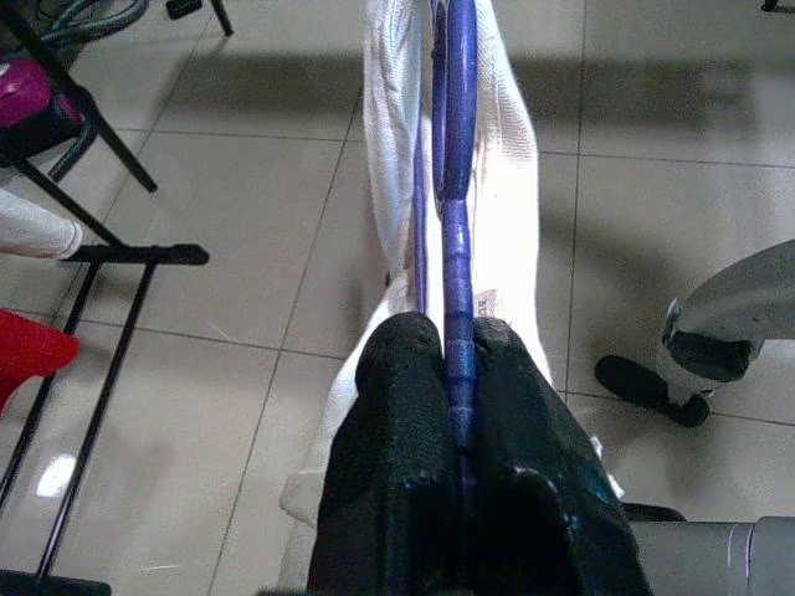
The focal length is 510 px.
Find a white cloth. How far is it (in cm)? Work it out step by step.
Pixel: (31, 230)
Edges: (22, 254), (44, 208)
Size in the image = sqrt((44 - 22)^2 + (254 - 208)^2) = 51 px
Physical size: about 6.9 cm
Depth = focal length * physical size / size in the image = 510 * 6.9 / 51 = 69.0 cm
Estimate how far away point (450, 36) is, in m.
0.097
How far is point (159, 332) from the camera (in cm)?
101.2
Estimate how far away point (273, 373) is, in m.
0.953
